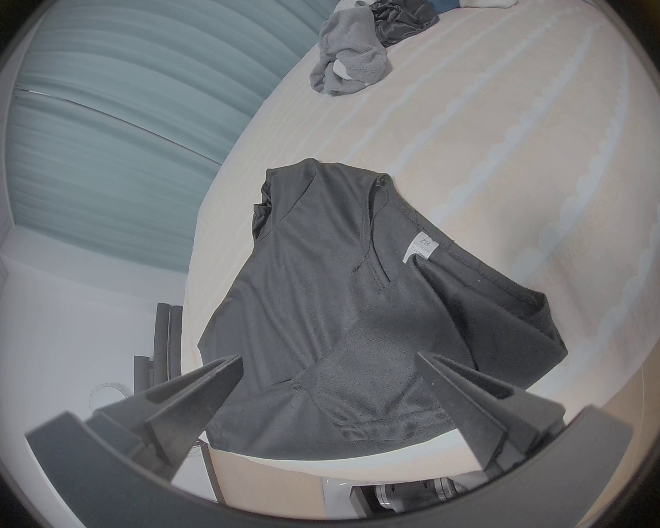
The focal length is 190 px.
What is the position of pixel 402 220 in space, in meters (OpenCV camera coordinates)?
(0.068, -0.041, 0.170)

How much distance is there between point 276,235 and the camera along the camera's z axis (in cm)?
30.5

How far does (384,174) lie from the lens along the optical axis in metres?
0.182

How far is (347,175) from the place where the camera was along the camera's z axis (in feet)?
0.712

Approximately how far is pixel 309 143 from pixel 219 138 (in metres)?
1.327

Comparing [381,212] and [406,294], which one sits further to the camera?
[381,212]

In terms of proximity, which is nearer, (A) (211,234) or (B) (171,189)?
(A) (211,234)

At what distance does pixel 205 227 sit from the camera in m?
0.859

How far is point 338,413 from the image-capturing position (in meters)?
0.147

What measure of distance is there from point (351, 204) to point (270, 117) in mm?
691

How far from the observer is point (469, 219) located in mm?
132

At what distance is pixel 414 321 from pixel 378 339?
0.109 feet

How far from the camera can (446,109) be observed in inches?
6.12

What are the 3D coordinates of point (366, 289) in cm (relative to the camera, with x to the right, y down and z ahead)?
(3.5, 2.5, 17.8)

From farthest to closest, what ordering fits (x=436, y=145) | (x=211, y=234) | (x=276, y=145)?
(x=211, y=234), (x=276, y=145), (x=436, y=145)

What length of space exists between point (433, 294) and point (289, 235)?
215 millimetres

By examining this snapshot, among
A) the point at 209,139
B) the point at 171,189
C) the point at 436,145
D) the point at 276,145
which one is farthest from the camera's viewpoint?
the point at 171,189

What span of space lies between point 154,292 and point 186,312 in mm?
1561

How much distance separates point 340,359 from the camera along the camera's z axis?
0.161m

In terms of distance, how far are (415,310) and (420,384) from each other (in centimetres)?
5.6

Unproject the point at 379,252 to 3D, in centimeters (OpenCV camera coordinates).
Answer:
(4.8, -1.1, 17.9)

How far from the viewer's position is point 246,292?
337 mm

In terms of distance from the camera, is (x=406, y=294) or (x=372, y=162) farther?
(x=372, y=162)
